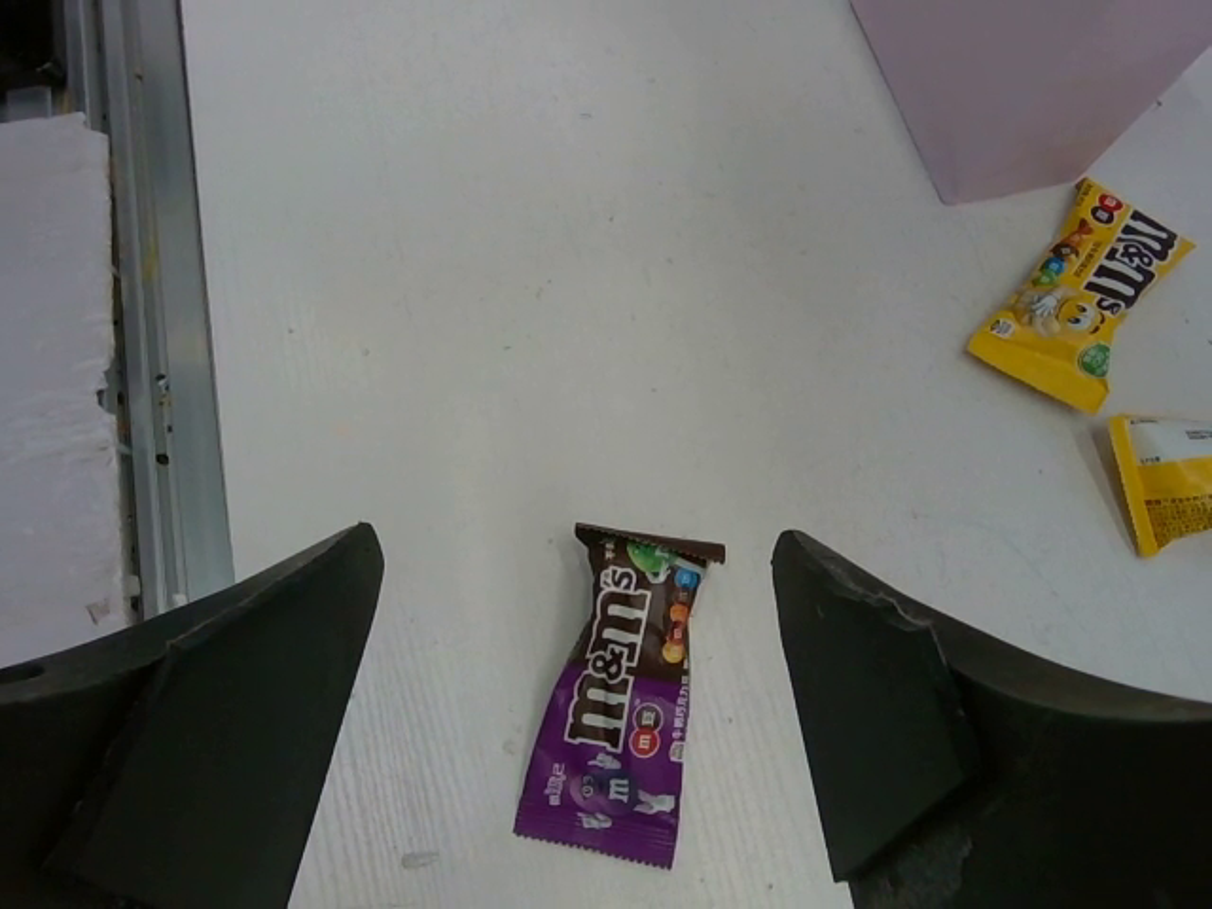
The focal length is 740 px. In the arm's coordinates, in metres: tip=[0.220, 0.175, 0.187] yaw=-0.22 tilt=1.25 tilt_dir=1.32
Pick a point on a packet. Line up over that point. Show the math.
Packet: at (603, 777)
Where the gripper would land: (558, 648)
Gap right in the image ≈ 0.018 m
Gap up in the image ≈ -0.050 m
Image right, in the arm's axes = (cos(yaw), sin(yaw)) = (cos(-0.22), sin(-0.22)) = (0.976, -0.218)
Image up, in the arm's axes = (-sin(yaw), cos(yaw)) = (0.218, 0.976)
Move = gap right * image right + gap up * image up = 0.018 * (0.976, -0.218) + (-0.050) * (0.218, 0.976) = (0.007, -0.053) m
Target = tip + move = (0.220, 0.175) + (0.007, -0.053) = (0.227, 0.122) m
Length of the move = sqrt(0.007^2 + (-0.053)^2) = 0.053 m
Lined up before moving (within 0.02 m)? 0.053 >= 0.02, so no
